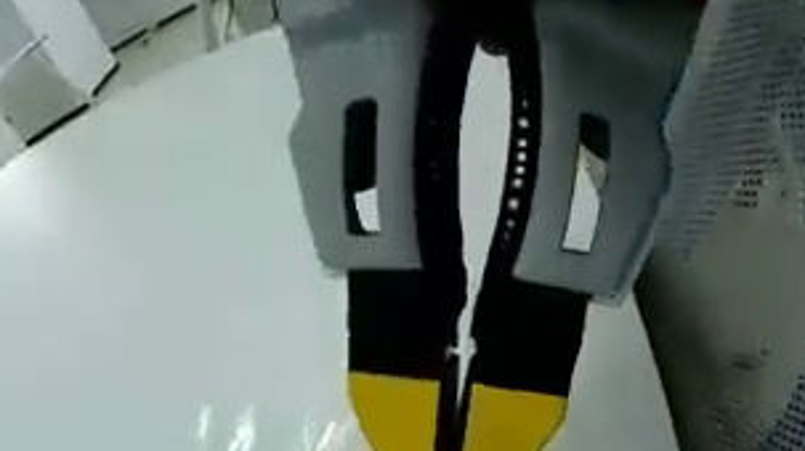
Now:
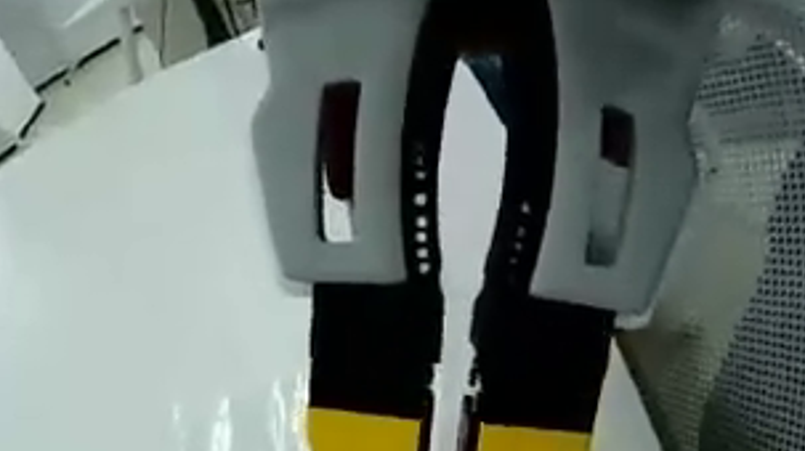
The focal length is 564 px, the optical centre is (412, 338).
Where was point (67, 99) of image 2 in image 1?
[142, 61]
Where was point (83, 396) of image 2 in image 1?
[121, 369]
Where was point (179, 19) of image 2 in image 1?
out of view
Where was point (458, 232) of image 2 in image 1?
hidden
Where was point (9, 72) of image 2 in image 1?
[85, 31]
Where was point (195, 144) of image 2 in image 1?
[258, 117]
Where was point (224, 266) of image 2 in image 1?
[275, 247]
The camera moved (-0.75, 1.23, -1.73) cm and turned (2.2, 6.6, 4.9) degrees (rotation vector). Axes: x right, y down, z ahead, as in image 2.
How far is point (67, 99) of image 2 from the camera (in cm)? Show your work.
Match in image 1: (142, 61)
Lens distortion: too large to triangulate
Depth by eye: about 335.8 cm
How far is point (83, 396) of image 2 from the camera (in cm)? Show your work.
Match in image 1: (121, 369)
Lens distortion: too large to triangulate
Depth by eye: about 32.7 cm
